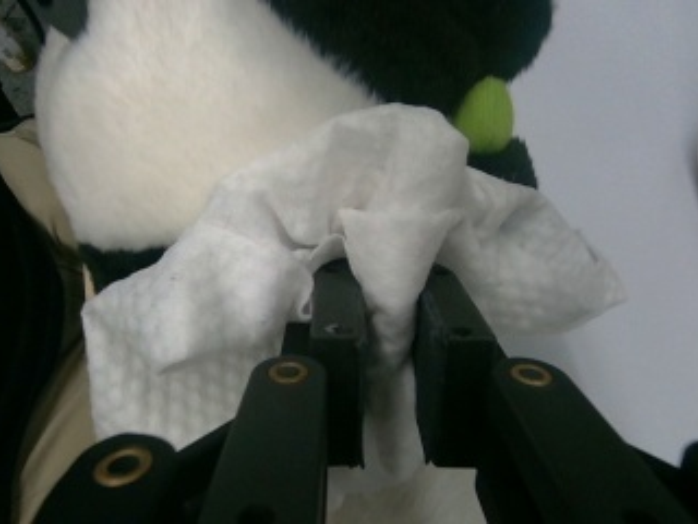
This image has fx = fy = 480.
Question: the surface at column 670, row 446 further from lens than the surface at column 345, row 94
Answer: yes

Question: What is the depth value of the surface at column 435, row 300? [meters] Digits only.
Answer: 0.087

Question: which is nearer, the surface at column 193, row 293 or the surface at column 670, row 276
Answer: surface at column 193, row 293

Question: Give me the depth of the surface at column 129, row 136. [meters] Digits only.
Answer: 0.106

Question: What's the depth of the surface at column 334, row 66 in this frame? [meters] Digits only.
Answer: 0.126

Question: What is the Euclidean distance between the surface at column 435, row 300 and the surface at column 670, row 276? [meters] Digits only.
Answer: 0.200

